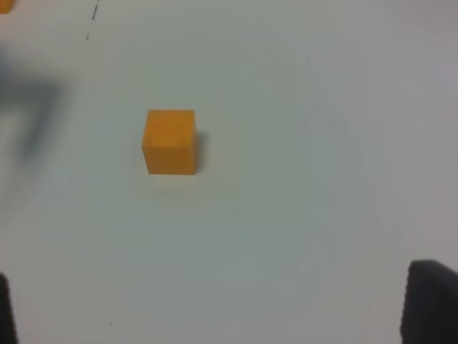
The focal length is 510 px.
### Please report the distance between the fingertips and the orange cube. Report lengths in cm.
About 29.5 centimeters from the orange cube.

